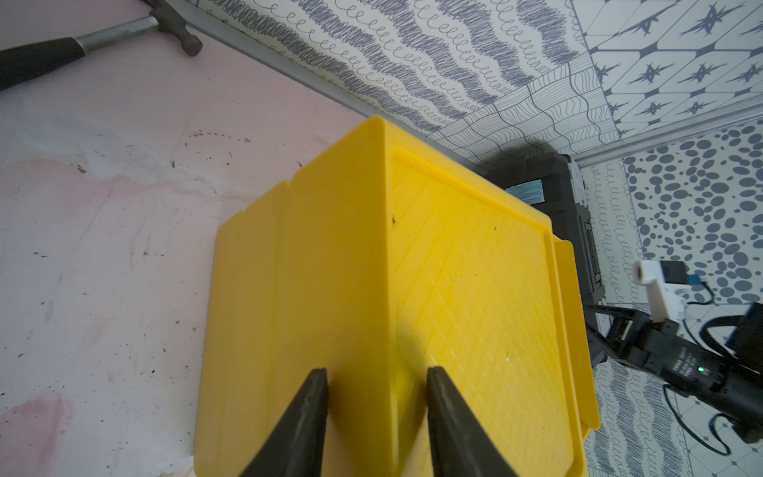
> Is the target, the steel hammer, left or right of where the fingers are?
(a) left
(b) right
a
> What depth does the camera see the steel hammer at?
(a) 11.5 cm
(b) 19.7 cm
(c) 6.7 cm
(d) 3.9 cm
b
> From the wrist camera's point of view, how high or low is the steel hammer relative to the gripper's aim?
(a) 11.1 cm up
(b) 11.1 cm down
a
